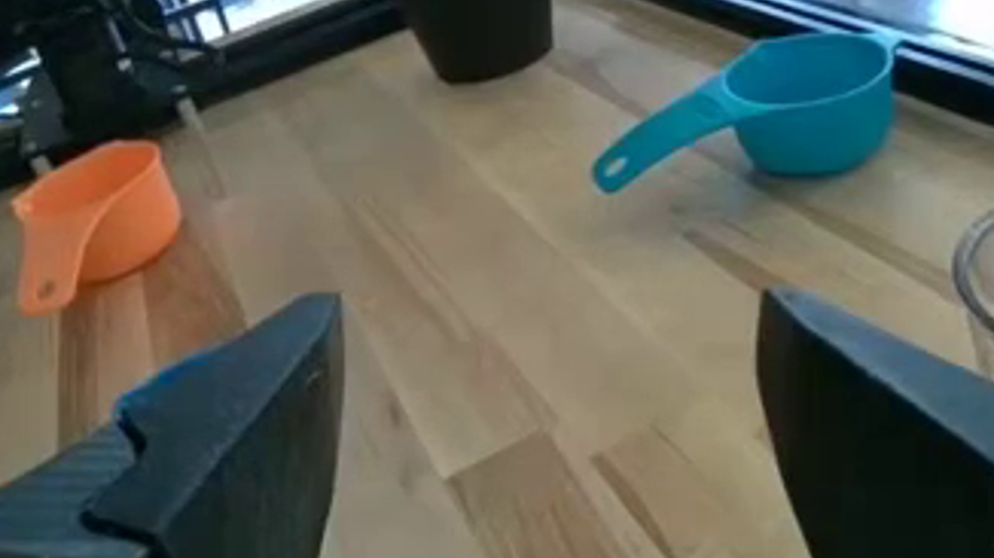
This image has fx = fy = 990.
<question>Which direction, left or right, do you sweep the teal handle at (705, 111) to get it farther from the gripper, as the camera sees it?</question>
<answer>right</answer>
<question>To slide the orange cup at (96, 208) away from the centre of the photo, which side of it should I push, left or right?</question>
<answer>right</answer>
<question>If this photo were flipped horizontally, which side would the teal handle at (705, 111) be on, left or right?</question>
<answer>left</answer>
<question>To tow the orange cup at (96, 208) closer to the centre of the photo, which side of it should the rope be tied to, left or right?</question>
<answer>right</answer>
